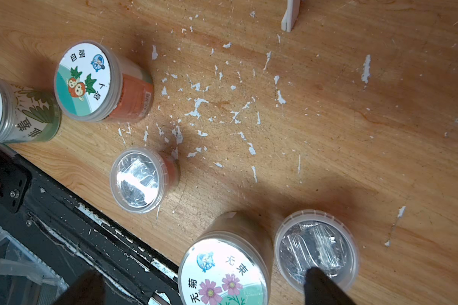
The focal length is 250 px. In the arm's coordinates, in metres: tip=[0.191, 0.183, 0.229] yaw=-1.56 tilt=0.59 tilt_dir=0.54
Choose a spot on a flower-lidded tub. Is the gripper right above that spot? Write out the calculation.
Flower-lidded tub: at (225, 267)
Going straight down, the gripper lands at: (261, 191)
Gap right in the image ≈ -0.024 m
Gap up in the image ≈ -0.052 m
Image right, in the arm's axes = (cos(yaw), sin(yaw)) = (cos(-1.56), sin(-1.56)) = (0.011, -1.000)
Image up, in the arm's axes = (-sin(yaw), cos(yaw)) = (1.000, 0.011)
Move = gap right × image right + gap up × image up = -0.024 × (0.011, -1.000) + (-0.052) × (1.000, 0.011) = (-0.052, 0.023) m
Target = tip + move = (0.191, 0.183) + (-0.052, 0.023) = (0.139, 0.206) m
Distance to move = √((-0.052)² + 0.023²) = 0.057 m
Lined up (within 0.02 m)? 0.057 ≥ 0.02, so no
